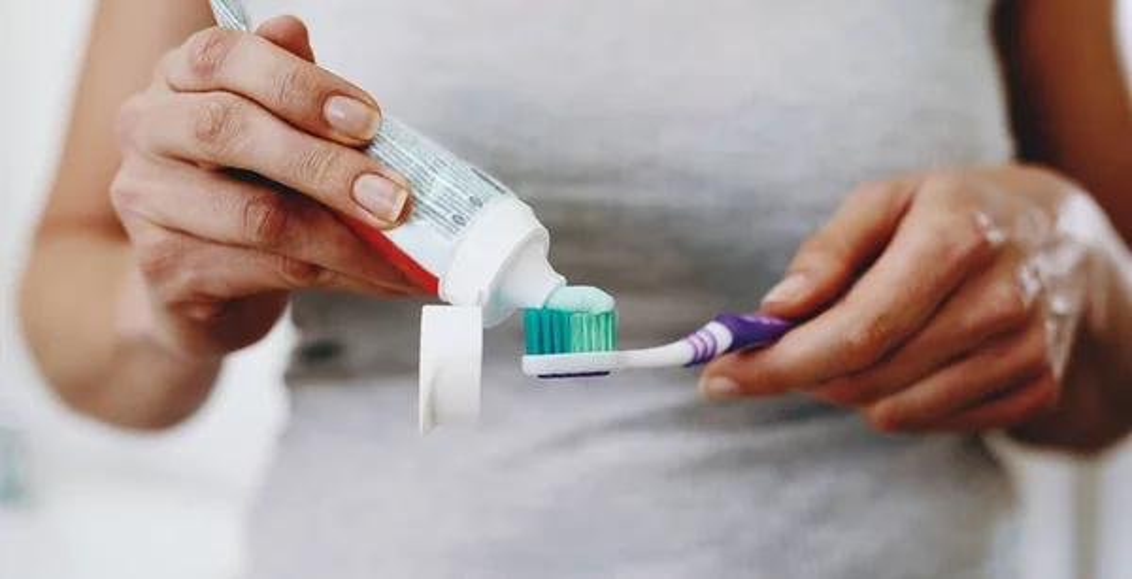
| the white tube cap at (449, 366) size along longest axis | 3.5 centimetres. |
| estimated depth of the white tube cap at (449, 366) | 42.8 centimetres. |
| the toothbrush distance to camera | 47.2 centimetres. |
